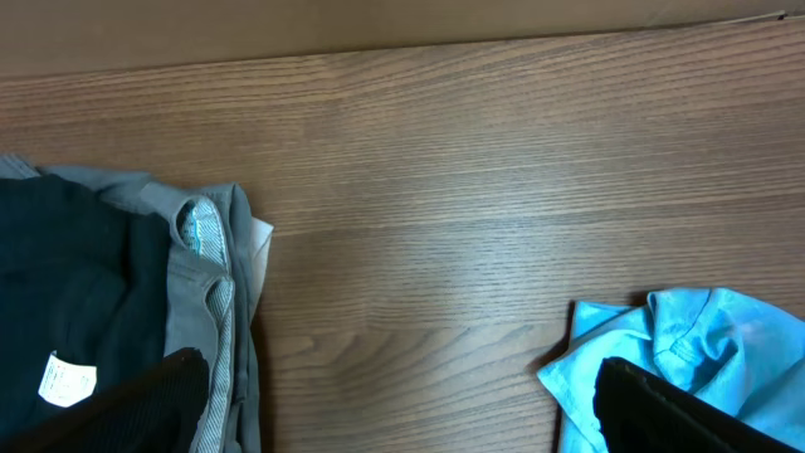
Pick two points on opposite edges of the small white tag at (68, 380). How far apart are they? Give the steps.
Physical size ~ 2.7 cm
Edges: (59, 406), (74, 365)
Apparent size = sqrt((74 - 59)**2 + (406 - 365)**2) = 44 px
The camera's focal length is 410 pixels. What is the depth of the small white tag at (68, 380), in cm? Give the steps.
Distance = focal length * physical size / apparent size = 410 * 2.7 / 44 = 25.2 cm
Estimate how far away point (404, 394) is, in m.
0.340
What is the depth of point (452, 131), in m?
0.365
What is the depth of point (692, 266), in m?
0.346
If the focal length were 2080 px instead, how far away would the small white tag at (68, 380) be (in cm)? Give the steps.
Distance = focal length * physical size / apparent size = 2080 * 2.7 / 44 = 127.6 cm
